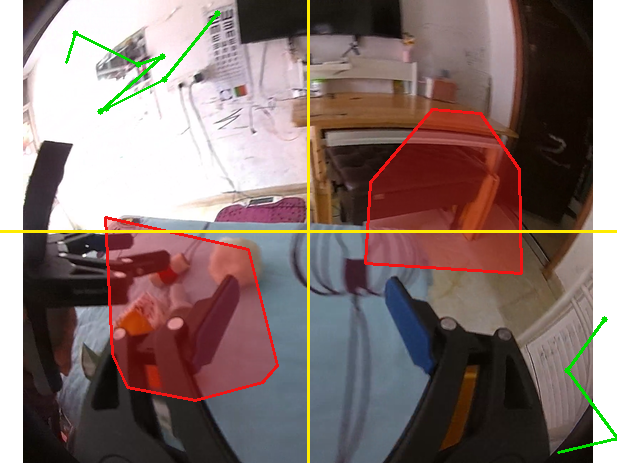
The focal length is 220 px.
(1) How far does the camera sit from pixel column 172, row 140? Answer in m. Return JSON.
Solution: {"value_m": 1.30}
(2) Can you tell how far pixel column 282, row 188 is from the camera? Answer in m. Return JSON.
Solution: {"value_m": 1.62}
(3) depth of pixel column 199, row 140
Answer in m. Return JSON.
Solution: {"value_m": 1.32}
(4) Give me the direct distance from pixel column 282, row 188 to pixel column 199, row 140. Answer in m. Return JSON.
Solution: {"value_m": 0.72}
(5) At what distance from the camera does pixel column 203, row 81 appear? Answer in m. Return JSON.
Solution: {"value_m": 1.06}
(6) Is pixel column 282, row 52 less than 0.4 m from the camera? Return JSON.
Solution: {"value": false}
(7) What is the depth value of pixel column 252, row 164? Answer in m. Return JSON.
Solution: {"value_m": 1.48}
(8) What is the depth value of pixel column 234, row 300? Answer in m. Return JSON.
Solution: {"value_m": 0.11}
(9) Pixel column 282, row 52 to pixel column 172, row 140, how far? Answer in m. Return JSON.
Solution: {"value_m": 0.99}
